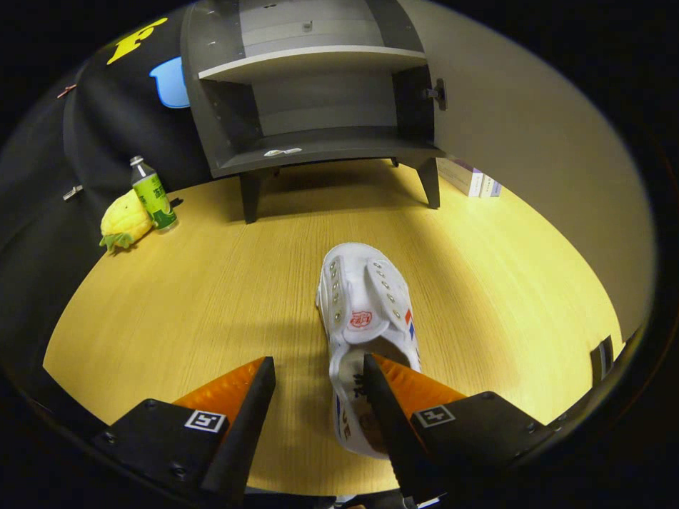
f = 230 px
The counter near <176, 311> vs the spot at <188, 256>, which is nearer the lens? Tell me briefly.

The counter near <176, 311>, by the look of it.

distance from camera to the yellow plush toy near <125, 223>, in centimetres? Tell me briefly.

Estimated at 35.7 cm.

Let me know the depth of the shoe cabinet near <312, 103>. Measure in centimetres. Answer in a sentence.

It's 45.5 cm away.

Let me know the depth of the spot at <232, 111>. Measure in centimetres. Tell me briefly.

Somewhere near 32.6 cm.

